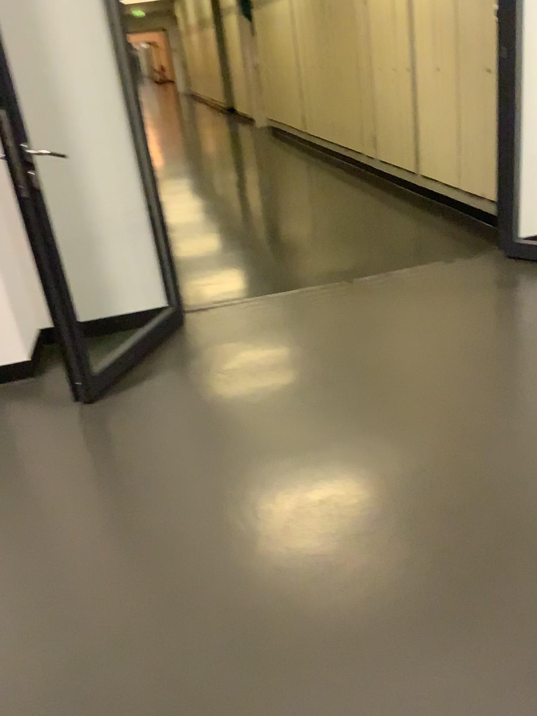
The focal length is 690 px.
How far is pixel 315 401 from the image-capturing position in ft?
9.17

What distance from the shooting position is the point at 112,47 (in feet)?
10.8

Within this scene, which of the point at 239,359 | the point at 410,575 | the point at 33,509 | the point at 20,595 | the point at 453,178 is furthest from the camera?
the point at 453,178

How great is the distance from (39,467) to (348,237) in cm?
255

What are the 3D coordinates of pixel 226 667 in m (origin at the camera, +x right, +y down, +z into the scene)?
(-0.10, 0.73, 1.64)

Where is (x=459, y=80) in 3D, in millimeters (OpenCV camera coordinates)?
(1207, -1754, 4372)

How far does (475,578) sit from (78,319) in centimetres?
258

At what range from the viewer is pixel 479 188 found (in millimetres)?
4551

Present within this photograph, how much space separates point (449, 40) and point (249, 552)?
366cm

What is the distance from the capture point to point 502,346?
3095 mm

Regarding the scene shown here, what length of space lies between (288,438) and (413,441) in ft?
1.49

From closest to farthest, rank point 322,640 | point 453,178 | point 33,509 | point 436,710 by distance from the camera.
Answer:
point 436,710 → point 322,640 → point 33,509 → point 453,178

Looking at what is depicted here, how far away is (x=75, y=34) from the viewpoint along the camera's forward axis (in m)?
3.25

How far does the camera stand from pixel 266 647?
168 cm

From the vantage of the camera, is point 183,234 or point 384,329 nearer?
point 384,329

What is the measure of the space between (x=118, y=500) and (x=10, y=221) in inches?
61.3

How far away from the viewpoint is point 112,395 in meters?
3.12

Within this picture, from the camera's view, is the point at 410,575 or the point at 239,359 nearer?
the point at 410,575

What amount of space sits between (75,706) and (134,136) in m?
2.70

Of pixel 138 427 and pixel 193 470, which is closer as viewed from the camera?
pixel 193 470

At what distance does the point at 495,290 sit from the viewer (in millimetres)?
3719

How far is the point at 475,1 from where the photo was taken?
13.6ft

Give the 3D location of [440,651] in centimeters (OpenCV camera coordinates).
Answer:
(39, 67, 159)
